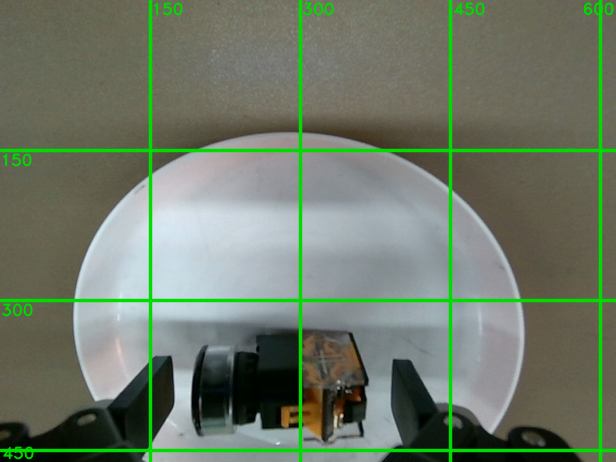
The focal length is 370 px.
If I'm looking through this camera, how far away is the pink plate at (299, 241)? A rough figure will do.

about 16 centimeters

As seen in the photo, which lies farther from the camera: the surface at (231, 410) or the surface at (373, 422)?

the surface at (373, 422)

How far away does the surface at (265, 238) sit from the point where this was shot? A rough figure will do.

about 16 centimeters

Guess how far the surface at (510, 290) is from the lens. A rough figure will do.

about 14 centimeters

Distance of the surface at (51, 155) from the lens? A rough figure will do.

about 15 centimeters

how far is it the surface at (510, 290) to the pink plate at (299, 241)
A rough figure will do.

about 8 centimeters

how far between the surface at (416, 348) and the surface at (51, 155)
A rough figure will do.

about 18 centimeters

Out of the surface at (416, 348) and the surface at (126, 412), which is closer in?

the surface at (126, 412)

